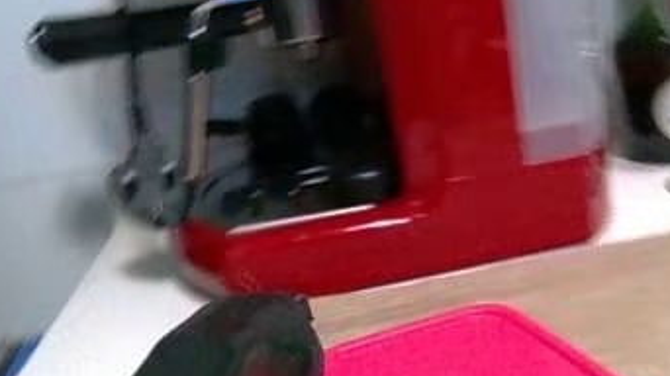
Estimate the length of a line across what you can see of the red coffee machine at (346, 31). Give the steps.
Real size ≈ 30.0 cm
Opposite edges: (34, 31), (588, 31)
Size in the image = 588 - 34 = 554 px
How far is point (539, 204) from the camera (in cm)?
42.9
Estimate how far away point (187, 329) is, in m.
0.084
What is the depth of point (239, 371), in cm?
7.6
